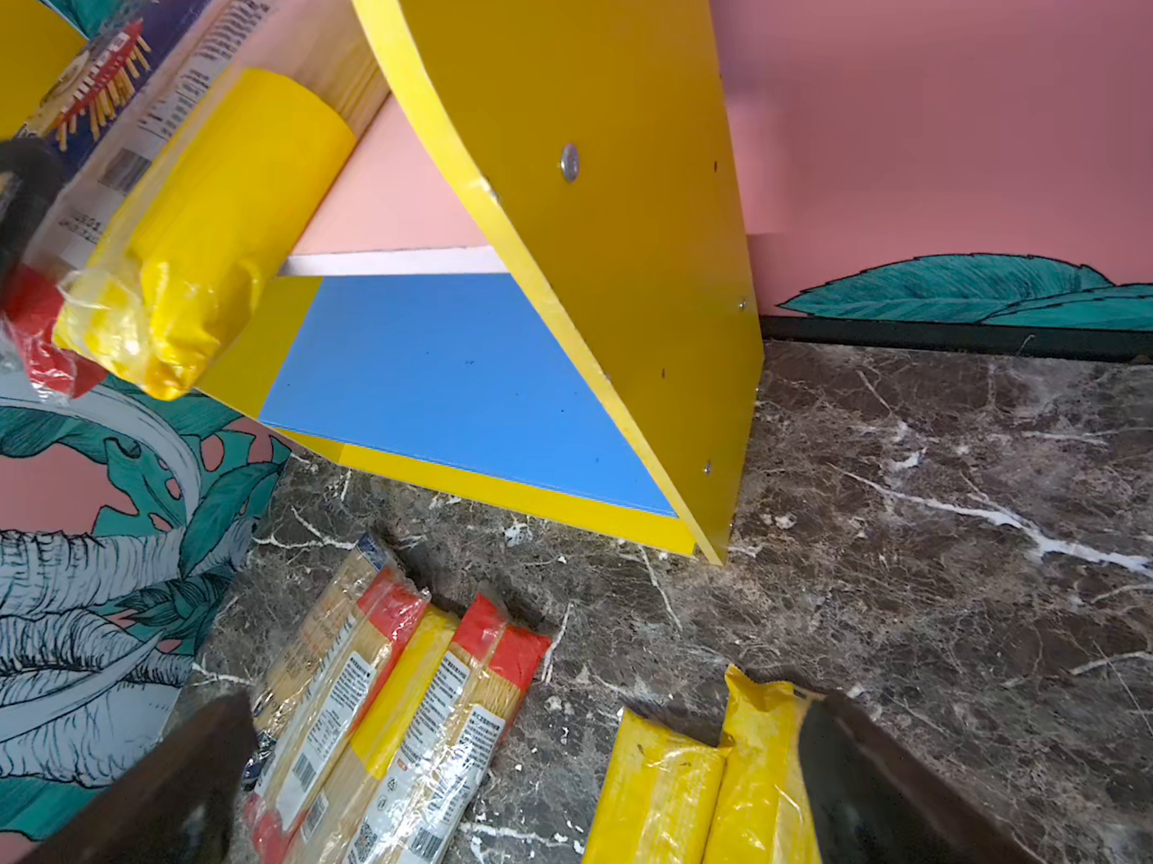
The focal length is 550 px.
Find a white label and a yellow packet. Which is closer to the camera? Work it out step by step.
White label: at (379, 829), depth ≈ 48.6 cm
Yellow packet: at (663, 774), depth ≈ 42.3 cm
Comparison: 42.3 < 48.6
Closer to the camera: yellow packet
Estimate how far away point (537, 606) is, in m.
0.552
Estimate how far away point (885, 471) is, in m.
0.466
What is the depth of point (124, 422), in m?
0.668
